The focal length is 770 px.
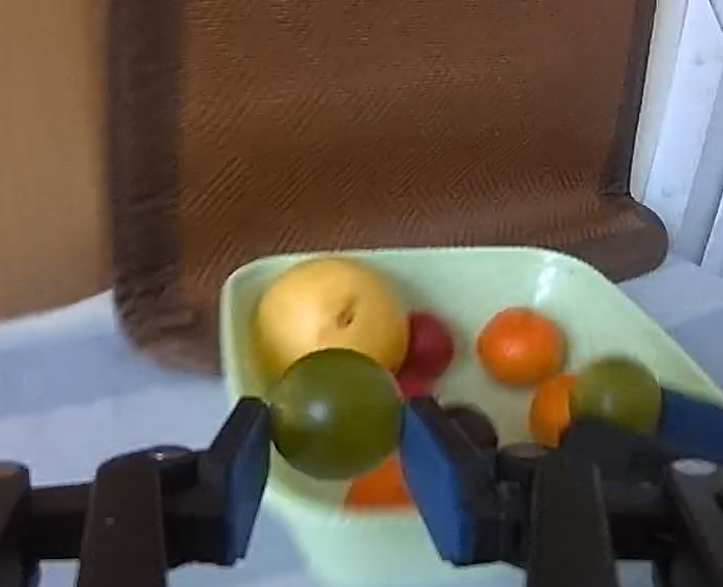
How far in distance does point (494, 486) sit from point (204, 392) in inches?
9.77

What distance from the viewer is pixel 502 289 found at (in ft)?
1.223

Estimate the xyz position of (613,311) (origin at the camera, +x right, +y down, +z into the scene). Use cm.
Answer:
(11.3, 0.9, 33.6)

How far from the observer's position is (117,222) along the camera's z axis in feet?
1.211

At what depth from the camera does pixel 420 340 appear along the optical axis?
1.129 ft

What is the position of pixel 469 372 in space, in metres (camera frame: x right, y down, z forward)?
(0.051, 0.037, 0.361)

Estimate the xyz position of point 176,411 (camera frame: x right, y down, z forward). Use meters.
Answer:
(-0.080, 0.052, 0.329)

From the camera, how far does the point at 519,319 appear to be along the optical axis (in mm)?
346

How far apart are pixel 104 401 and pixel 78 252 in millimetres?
89

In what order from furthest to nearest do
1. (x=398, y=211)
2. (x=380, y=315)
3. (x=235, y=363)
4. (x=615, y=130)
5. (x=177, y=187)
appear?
(x=615, y=130) → (x=398, y=211) → (x=177, y=187) → (x=380, y=315) → (x=235, y=363)

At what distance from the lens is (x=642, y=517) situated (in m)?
0.094

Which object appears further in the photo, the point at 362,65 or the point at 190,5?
the point at 362,65

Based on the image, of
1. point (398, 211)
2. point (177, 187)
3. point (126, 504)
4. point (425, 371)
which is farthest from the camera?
point (398, 211)

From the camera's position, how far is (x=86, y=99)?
0.337 meters

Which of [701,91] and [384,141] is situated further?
[701,91]

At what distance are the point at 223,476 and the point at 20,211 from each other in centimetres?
28.3

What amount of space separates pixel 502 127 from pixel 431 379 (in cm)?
19.3

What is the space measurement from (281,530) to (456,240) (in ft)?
0.846

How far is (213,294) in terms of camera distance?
0.404 m

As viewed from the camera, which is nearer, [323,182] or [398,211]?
[323,182]

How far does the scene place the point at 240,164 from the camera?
1.255ft

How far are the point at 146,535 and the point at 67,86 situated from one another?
298mm

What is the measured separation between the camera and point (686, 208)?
1.931ft
